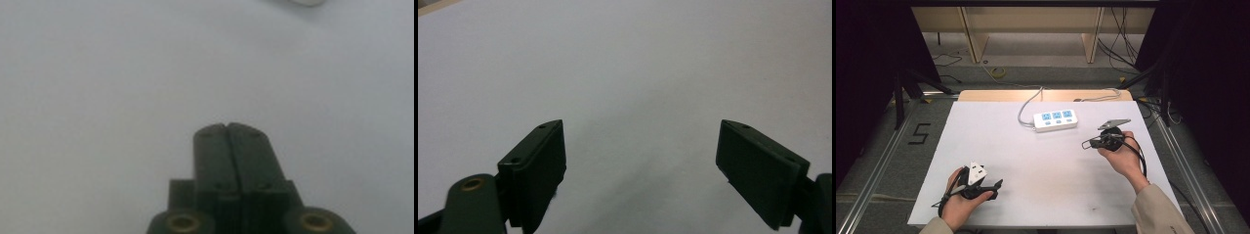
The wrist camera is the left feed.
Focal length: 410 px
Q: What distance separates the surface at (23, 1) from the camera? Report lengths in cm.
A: 22.2cm
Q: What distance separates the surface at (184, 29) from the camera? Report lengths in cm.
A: 21.7cm
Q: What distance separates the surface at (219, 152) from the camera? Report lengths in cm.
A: 9.6cm
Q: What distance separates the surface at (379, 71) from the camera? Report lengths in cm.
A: 21.0cm
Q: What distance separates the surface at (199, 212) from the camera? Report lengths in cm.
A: 7.6cm
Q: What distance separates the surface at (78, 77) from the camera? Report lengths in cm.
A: 20.1cm
